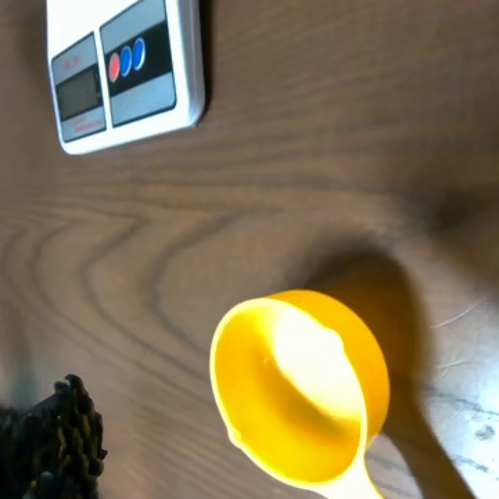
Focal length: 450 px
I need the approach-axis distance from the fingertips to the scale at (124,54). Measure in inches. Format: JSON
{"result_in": 7.2}

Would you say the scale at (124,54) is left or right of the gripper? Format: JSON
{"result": "left"}

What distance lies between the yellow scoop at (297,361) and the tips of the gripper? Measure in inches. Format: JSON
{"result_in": 3.0}

